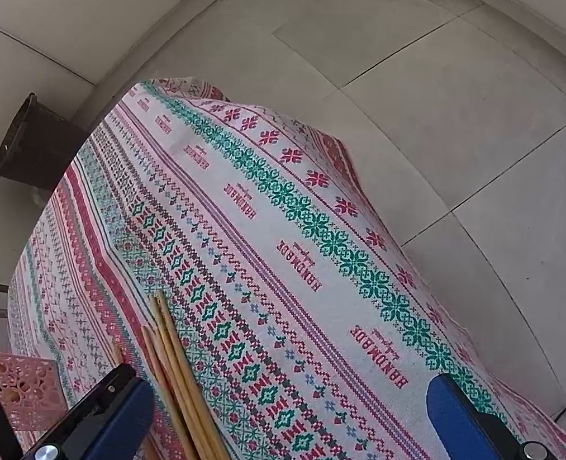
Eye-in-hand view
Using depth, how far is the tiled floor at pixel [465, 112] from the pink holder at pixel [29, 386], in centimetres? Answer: 68.1 cm
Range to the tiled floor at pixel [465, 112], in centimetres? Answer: 45.5 cm
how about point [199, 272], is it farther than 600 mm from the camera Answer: no
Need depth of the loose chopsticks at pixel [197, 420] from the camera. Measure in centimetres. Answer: 20.3 cm
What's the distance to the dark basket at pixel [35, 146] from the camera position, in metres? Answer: 0.736 m
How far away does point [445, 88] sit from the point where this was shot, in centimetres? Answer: 48.3 cm
